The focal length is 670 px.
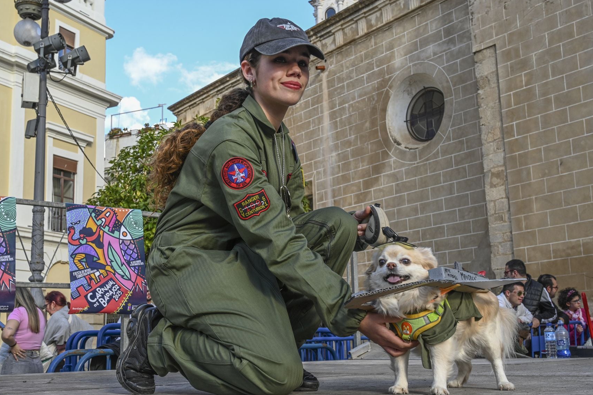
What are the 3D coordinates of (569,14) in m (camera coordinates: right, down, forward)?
(4.94, -3.33, 12.29)

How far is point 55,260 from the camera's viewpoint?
2104 cm

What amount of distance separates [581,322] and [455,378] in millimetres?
6746

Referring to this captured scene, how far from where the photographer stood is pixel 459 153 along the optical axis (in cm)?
1421

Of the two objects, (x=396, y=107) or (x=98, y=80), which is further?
(x=98, y=80)

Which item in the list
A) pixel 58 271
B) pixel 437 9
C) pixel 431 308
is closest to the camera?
pixel 431 308

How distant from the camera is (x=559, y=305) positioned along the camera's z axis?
10112 mm

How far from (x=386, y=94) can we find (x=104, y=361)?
11178 mm

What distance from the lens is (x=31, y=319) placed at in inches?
280

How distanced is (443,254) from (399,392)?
11.6 meters

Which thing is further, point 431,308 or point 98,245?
point 98,245

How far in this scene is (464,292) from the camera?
2999 mm

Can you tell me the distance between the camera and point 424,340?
9.06 feet

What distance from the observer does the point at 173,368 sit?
9.55 ft

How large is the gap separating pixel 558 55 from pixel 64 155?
1603 centimetres

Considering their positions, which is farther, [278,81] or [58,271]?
[58,271]

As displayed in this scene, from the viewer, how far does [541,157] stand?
1259cm

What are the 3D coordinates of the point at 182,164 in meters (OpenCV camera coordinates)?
(-0.54, -0.16, 3.18)

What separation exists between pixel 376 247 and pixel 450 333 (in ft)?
2.08

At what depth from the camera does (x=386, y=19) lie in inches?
635

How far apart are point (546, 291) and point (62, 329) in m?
6.31

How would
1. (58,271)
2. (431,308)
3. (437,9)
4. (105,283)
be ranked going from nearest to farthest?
(431,308) → (105,283) → (437,9) → (58,271)

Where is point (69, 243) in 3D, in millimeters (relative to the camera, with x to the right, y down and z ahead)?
(-2206, 448, 6495)
